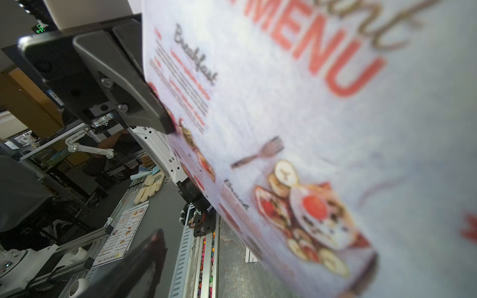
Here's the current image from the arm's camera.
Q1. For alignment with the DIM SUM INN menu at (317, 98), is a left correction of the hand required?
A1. no

